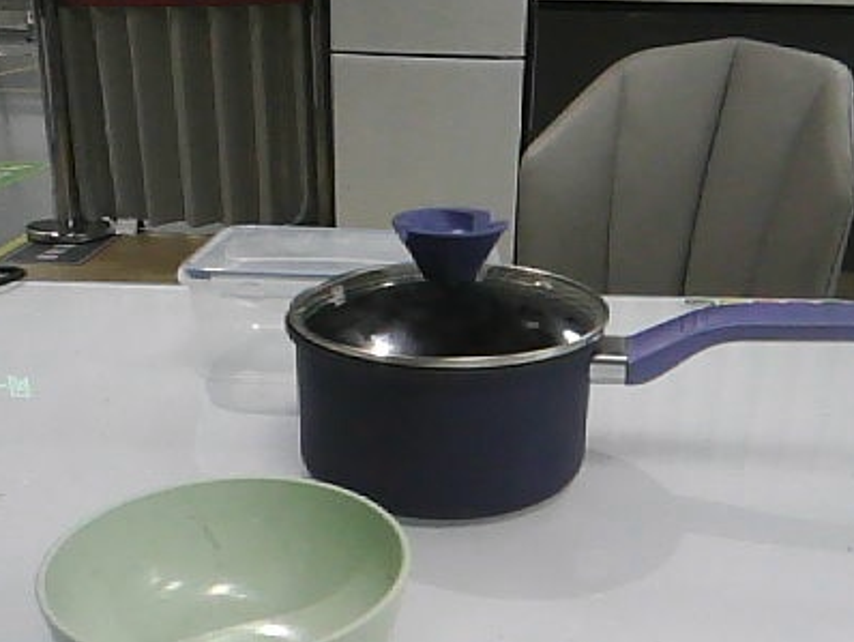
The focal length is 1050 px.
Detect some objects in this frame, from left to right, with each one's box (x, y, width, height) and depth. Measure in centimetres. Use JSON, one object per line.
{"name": "clear plastic container", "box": [178, 225, 232, 189], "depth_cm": 67.1}
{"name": "dark blue pot", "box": [294, 335, 298, 185], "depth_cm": 52.1}

